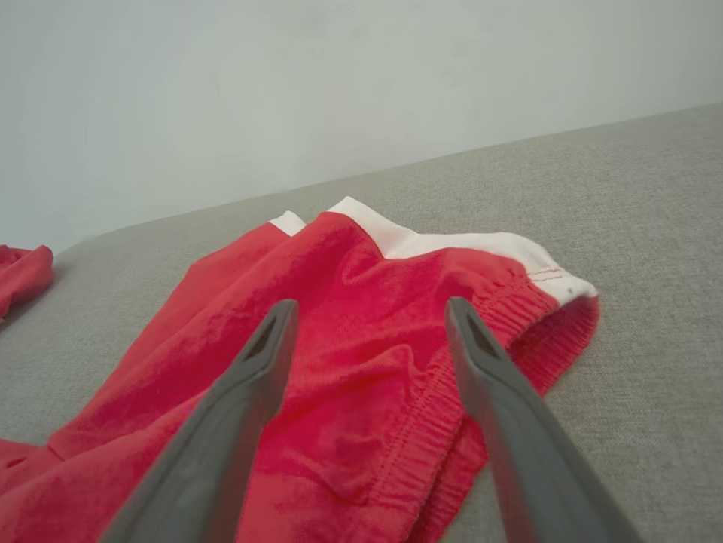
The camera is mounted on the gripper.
Depth to the spot at 375,424, please. Answer: 14.3 centimeters
Distance, the spot at 242,121 to the spot at 375,424? Answer: 56.1 centimeters
Is it the spot at 242,121 or the spot at 266,19 that's farther from the camera? Answer: the spot at 242,121
I want to know how far the spot at 38,234 is from the camera. Answer: 86.0 centimeters
Estimate the camera's range to the spot at 222,189. Answer: 66.8 centimeters
Report the point-to-point distance between the spot at 38,234 and the spot at 367,288. Answer: 98.0 centimeters
How far into the scene is the spot at 367,288, counting from the camera? Answer: 21.3 centimeters
